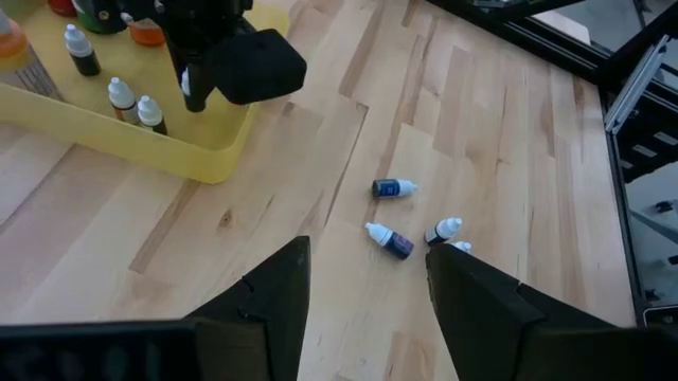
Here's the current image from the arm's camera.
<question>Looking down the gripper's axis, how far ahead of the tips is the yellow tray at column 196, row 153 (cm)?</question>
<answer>Approximately 16 cm.</answer>
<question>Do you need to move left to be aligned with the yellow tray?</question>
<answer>Yes.</answer>
